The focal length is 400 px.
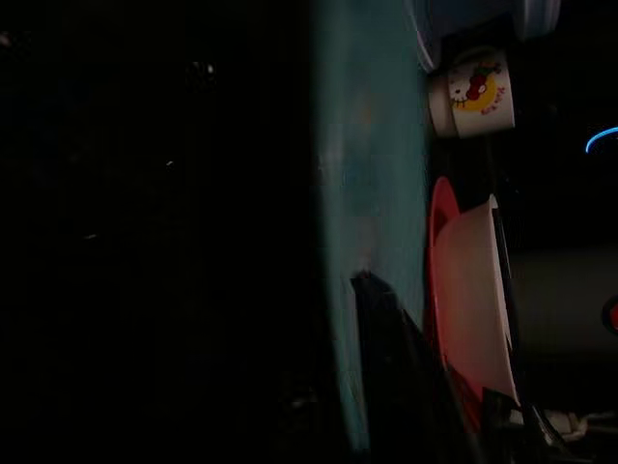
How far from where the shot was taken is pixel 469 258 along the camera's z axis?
0.256 metres

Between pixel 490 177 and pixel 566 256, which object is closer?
pixel 566 256

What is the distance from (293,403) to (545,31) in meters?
0.361

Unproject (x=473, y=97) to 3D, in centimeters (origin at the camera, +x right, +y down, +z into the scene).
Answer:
(16.6, -13.9, 40.8)

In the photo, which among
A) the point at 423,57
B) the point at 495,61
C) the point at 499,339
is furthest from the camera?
the point at 495,61

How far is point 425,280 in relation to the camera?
0.841 feet

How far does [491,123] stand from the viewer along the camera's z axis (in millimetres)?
419

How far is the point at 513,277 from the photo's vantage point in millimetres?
449

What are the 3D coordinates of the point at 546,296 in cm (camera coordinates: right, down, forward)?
(25.3, 7.1, 42.7)

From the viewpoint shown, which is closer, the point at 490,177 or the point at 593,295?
the point at 593,295

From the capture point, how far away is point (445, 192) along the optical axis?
0.328m

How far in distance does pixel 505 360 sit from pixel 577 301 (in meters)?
0.235

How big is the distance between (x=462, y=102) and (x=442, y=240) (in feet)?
0.676

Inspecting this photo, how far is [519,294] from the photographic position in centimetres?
44.1

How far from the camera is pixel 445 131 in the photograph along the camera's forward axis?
44.6cm

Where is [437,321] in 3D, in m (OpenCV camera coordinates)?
(0.074, 0.054, 0.235)

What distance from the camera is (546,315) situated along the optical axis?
42.9 centimetres

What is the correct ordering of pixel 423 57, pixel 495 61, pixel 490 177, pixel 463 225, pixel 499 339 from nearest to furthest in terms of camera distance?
pixel 499 339
pixel 463 225
pixel 423 57
pixel 495 61
pixel 490 177

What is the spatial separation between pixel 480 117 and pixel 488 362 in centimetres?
27.2

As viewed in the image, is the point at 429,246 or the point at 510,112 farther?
the point at 510,112

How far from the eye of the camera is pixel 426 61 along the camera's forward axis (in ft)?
1.105

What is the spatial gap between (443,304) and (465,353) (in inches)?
1.34

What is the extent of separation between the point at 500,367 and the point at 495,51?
330 millimetres
